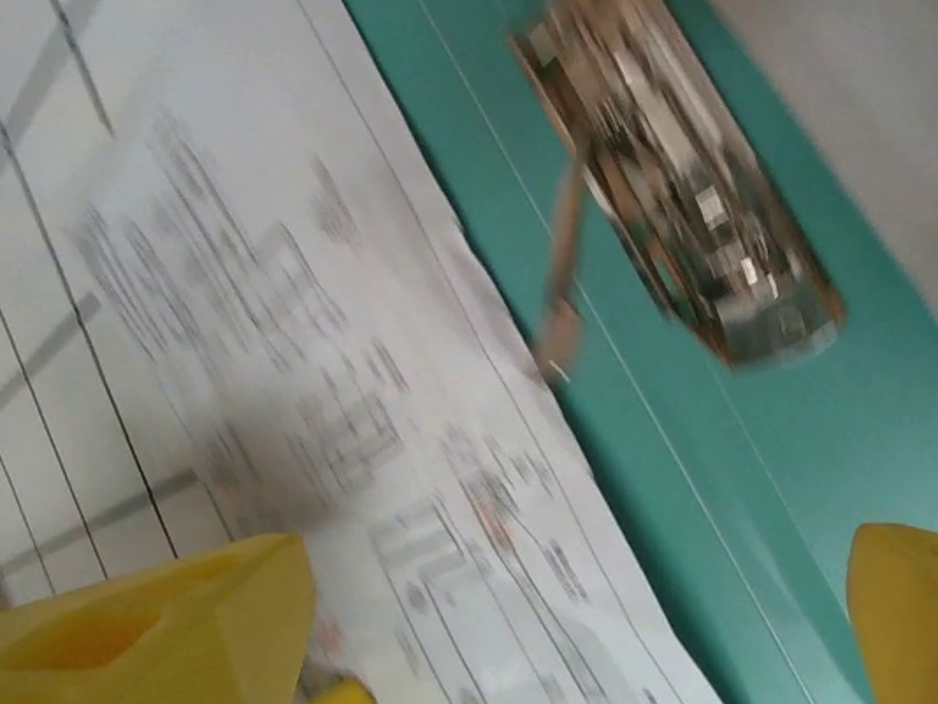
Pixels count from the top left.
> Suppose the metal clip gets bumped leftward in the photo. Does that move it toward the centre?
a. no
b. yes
b
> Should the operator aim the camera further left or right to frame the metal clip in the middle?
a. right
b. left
a
